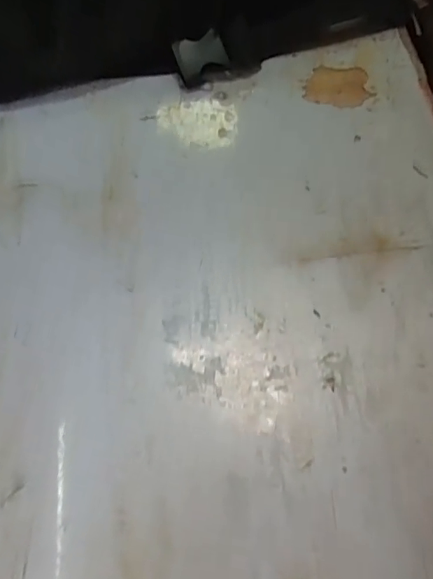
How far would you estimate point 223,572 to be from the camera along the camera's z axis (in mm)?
198

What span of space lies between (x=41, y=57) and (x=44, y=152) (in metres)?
0.07

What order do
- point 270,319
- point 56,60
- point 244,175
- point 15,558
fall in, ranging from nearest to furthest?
point 15,558 < point 270,319 < point 244,175 < point 56,60

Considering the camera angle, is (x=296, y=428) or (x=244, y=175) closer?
(x=296, y=428)

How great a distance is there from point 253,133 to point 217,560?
22.6 cm

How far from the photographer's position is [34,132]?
298 millimetres

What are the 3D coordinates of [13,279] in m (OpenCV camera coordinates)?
(-0.109, -0.005, 0.254)

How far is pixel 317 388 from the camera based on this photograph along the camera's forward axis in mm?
230

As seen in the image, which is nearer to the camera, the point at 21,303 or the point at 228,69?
the point at 21,303

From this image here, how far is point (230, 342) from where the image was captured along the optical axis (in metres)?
0.24

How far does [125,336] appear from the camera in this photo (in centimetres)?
24.1

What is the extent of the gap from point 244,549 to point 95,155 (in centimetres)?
22.3

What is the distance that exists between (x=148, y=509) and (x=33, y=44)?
0.920 ft

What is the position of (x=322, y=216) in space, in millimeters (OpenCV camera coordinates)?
(57, -40, 271)

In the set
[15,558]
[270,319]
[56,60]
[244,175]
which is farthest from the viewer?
[56,60]

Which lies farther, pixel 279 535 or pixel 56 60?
pixel 56 60

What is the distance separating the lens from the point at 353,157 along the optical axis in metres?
0.29

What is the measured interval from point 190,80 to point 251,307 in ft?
0.54

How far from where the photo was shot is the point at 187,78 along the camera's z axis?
31.5cm

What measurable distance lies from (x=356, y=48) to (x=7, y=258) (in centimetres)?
26.4

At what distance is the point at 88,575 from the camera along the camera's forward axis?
0.640ft

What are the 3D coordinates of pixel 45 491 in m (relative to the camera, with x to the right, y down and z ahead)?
(-0.074, 0.087, 0.209)

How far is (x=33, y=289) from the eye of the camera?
0.827ft
